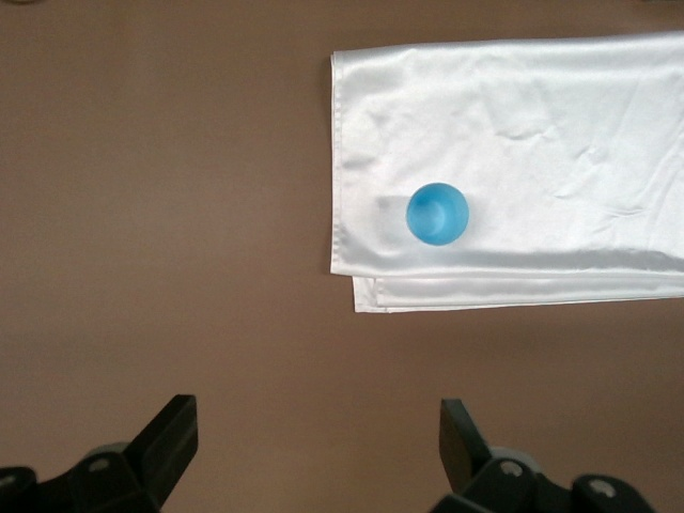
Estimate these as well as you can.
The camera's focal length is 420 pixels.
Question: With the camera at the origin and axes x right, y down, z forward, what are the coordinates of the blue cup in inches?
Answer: (4.3, -2.2, 19.0)

